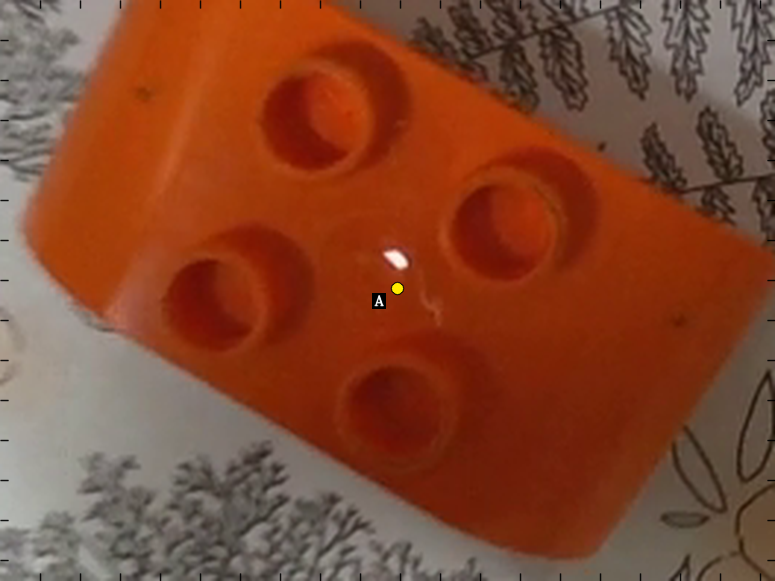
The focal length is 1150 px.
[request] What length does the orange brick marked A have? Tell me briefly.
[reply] The real-world length of the orange brick marked A comes to approximately 5.8 cm.
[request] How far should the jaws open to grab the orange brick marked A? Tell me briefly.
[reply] The orange brick marked A measures 3.1 cm across.
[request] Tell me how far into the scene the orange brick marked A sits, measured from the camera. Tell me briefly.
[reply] Measured from the camera, the orange brick marked A is 9.0 cm away.
